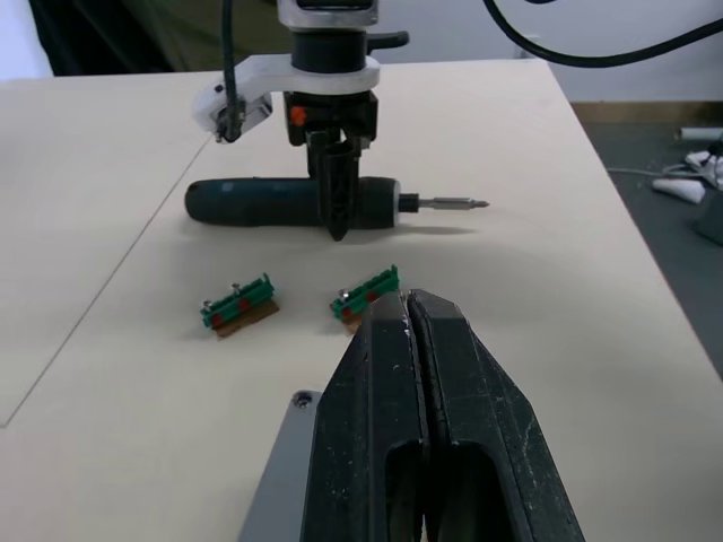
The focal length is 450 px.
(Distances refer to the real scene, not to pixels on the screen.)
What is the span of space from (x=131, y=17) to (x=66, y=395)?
2.691ft

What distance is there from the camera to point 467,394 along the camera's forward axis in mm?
63

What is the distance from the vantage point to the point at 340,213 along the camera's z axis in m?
0.333

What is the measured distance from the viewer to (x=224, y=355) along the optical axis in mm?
280

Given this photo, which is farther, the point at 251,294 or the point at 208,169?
the point at 208,169

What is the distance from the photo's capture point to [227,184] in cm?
35.8

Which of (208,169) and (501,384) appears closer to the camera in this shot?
(501,384)

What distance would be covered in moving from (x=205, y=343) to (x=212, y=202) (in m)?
0.124

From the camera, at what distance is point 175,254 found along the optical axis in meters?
0.357

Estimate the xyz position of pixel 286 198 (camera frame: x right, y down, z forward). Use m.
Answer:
(-0.058, -0.056, 0.346)

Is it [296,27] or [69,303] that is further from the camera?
[69,303]

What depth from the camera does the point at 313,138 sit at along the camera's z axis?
29.3 centimetres

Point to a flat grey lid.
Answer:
(282, 473)

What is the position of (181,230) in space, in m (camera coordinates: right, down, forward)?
(-0.154, -0.034, 0.380)

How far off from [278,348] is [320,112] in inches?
5.98

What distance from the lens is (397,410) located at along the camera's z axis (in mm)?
61

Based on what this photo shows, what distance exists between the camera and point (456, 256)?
0.329m

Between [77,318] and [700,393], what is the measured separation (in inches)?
15.51
